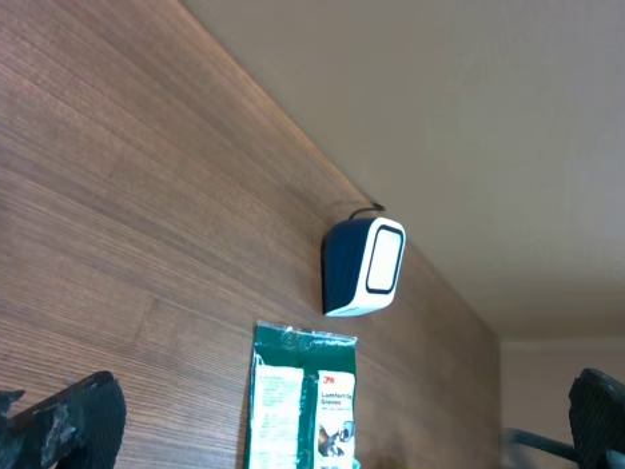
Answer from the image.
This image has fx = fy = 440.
fingertips to the white barcode scanner located at <365, 241> - 0.41 m
the green packet located at <302, 365> left/right from fingers - 0.05 m to the left
